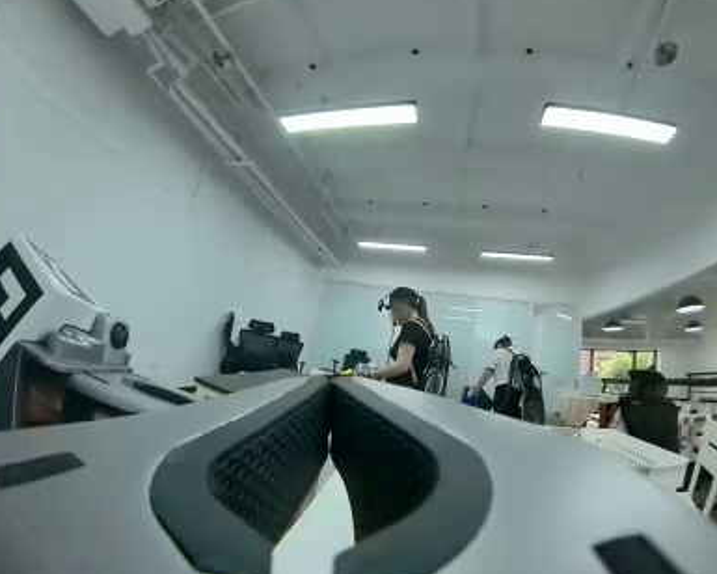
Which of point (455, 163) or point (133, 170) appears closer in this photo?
point (133, 170)

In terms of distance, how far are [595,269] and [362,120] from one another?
5.539 metres

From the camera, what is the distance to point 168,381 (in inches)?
110.04

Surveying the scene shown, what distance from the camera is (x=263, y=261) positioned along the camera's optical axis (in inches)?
169.20

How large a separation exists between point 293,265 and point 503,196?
3.947 m

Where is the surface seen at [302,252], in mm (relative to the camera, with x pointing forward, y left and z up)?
(5528, 1125, 678)

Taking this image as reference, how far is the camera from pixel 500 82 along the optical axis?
7.237ft

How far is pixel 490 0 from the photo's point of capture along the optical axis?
1412mm

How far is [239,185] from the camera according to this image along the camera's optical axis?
345.9 centimetres

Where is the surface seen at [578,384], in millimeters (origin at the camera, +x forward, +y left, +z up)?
(3601, -3219, -1543)

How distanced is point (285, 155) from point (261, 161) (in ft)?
1.725

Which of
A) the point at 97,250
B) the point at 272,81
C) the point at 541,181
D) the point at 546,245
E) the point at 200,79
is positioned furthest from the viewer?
the point at 546,245

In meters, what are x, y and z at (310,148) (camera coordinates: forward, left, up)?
(3.802, 0.715, 2.069)

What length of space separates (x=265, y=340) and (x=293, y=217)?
6.058ft

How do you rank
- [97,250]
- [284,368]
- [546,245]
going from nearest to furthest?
[97,250], [284,368], [546,245]

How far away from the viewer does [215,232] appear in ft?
10.497

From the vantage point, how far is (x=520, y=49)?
5.848 ft

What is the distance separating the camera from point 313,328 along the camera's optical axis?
6.176 m

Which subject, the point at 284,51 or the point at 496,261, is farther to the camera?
the point at 496,261

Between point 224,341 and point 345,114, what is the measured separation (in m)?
3.268

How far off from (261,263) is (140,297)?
2069mm

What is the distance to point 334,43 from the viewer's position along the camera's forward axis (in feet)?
6.637
